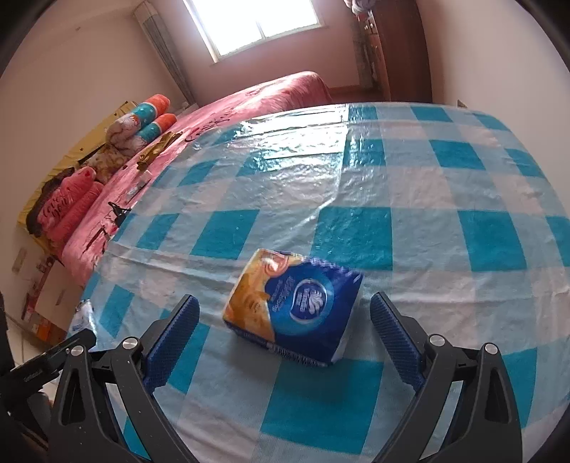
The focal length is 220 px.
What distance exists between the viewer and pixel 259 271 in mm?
135

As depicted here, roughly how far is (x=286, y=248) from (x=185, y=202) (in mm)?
167

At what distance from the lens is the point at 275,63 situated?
1.945 metres

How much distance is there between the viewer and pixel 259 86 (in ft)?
4.383

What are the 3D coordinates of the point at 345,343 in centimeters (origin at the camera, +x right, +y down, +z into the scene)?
(3.0, 5.6, 10.1)

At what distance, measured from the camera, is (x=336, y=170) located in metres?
0.201

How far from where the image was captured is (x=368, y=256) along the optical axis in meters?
0.135

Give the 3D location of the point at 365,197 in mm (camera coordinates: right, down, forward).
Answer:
(64, -31, 168)

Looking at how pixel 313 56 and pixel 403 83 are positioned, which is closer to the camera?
pixel 403 83

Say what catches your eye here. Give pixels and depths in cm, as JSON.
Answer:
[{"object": "tissue pack", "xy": [292, 306], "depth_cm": 11.4}]

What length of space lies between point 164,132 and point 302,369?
2.248 meters

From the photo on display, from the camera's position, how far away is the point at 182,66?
2057mm

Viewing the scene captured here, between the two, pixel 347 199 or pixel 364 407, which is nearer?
pixel 364 407

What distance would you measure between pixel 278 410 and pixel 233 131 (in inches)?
16.13

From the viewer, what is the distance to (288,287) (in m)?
0.122

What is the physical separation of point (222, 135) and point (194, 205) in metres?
0.204

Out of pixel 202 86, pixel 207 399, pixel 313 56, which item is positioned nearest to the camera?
pixel 207 399

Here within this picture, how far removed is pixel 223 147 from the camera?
326 mm
